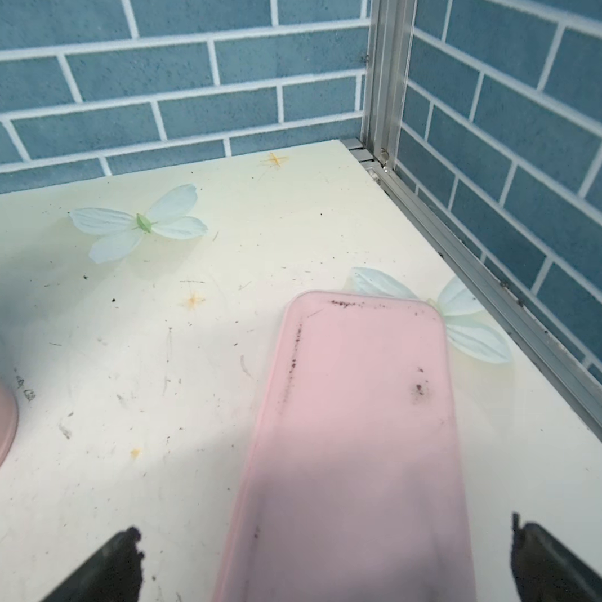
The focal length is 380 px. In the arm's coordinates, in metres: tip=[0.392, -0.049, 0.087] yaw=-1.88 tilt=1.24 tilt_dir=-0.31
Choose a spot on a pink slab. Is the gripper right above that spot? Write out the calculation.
Pink slab: at (356, 443)
Going straight down, the gripper lands at: (320, 590)
Error right in the picture ≈ 0.016 m
Error up in the picture ≈ 0.050 m
Picture right, in the arm's axes = (cos(yaw), sin(yaw)) = (cos(-1.88), sin(-1.88)) = (-0.304, -0.953)
Picture up, in the arm's axes = (-sin(yaw), cos(yaw)) = (0.953, -0.304)
Move = error right × picture right + error up × picture up = 0.016 × (-0.304, -0.953) + 0.050 × (0.953, -0.304) = (0.043, -0.030) m
Target = tip + move = (0.392, -0.049) + (0.043, -0.030) = (0.435, -0.079) m
Length of the move = √(0.043² + (-0.030)²) = 0.052 m
Lined up (within 0.02 m)? 0.052 ≥ 0.02, so no
